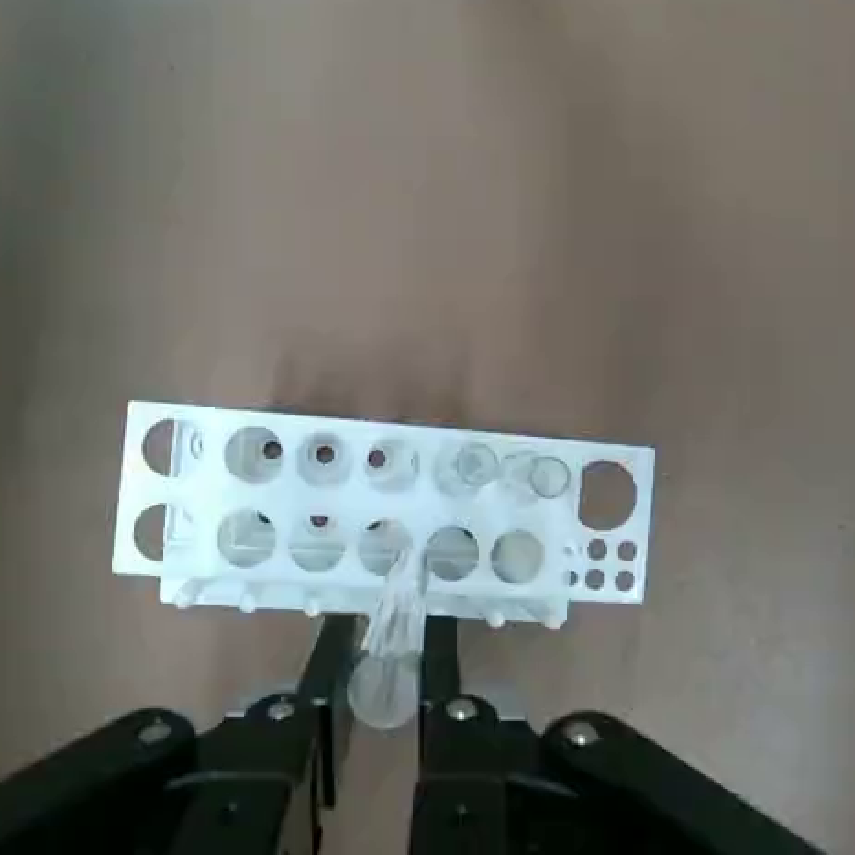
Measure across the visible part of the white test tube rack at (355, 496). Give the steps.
True size ≈ 22.2 cm
Edge pixels: (119, 500), (647, 545)
Apparent size = sqrt((647 - 119)^2 + (545 - 500)^2) = 530 px
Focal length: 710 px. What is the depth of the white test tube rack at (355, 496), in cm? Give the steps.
Depth = focal length * true size / apparent size = 710 * 22.2 / 530 = 29.7 cm
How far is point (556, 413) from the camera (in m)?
0.400
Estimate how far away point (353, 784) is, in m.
0.378
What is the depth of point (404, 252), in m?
0.391
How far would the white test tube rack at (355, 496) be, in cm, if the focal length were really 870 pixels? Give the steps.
Depth = focal length * true size / apparent size = 870 * 22.2 / 530 = 36.4 cm
